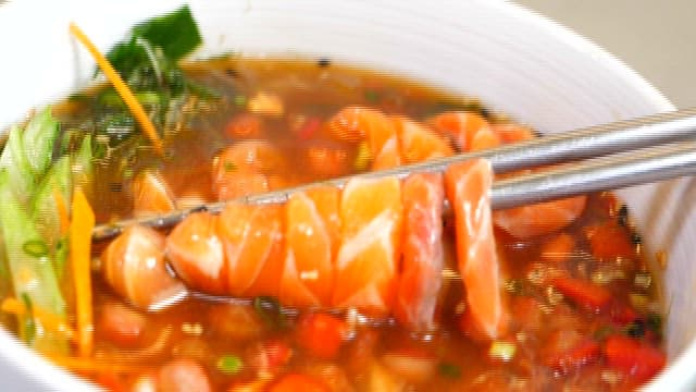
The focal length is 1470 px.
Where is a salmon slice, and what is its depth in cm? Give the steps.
Location: (477, 244)
Opposite edges: (464, 163), (491, 338)
Size in pixels = √((491 - 464)² + (338 - 163)²) = 177 px
Real size ≈ 4.4 cm
Distance = focal length · real size / size in pixels = 1470 · 4.4 / 177 = 36.5 cm
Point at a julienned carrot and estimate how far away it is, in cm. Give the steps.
Location: (83, 267)
Opposite edges: (78, 188), (85, 354)
Size in pixels = √((85 - 78)² + (354 - 188)²) = 166 px
Real size ≈ 4.1 cm
Distance = focal length · real size / size in pixels = 1470 · 4.1 / 166 = 36.3 cm
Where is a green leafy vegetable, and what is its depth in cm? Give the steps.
Location: (156, 39)
Opposite edges: (111, 63), (195, 24)
Size in pixels = √((195 - 111)² + (63 - 24)²) = 93 px
Real size ≈ 2.8 cm
Distance = focal length · real size / size in pixels = 1470 · 2.8 / 93 = 44.3 cm
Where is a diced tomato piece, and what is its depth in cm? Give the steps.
Location: (583, 292)
Opposite edges: (551, 281), (609, 302)
Size in pixels = √((609 - 551)² + (302 - 281)²) = 62 px
Real size ≈ 1.6 cm
Distance = focal length · real size / size in pixels = 1470 · 1.6 / 62 = 37.9 cm
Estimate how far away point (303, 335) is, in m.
0.370
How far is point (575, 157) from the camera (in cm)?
37.7
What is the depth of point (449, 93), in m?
0.462
